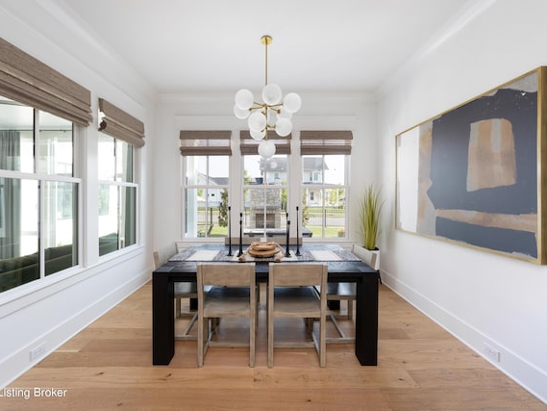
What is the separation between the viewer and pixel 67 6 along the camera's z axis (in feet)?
7.82

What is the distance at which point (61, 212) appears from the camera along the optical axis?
2619 millimetres

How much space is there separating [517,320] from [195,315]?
8.63 ft

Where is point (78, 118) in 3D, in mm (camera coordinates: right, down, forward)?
(-1833, -812, 2684)

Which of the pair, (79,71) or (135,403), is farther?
(79,71)

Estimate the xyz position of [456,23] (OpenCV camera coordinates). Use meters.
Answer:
(1.63, -1.63, 2.65)

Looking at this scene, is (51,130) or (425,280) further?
(425,280)

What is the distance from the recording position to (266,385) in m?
1.98

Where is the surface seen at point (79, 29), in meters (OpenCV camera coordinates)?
(-1.79, -1.62, 2.64)

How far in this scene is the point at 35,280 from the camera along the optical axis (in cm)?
229

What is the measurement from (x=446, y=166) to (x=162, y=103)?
13.2 feet

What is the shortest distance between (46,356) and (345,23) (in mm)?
3814

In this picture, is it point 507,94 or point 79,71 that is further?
point 79,71

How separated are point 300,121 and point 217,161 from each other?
1460mm

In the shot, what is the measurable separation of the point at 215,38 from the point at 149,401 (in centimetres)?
311

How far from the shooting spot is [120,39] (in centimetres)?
294

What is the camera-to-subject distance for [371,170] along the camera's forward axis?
4.66m

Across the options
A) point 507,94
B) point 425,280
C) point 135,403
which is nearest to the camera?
point 135,403

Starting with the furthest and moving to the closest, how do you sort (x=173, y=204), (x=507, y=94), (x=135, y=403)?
(x=173, y=204)
(x=507, y=94)
(x=135, y=403)

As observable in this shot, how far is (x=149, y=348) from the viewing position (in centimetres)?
242

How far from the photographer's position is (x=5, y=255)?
2.04m

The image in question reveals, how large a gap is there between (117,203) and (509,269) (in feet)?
13.1

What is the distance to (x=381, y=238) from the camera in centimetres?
441
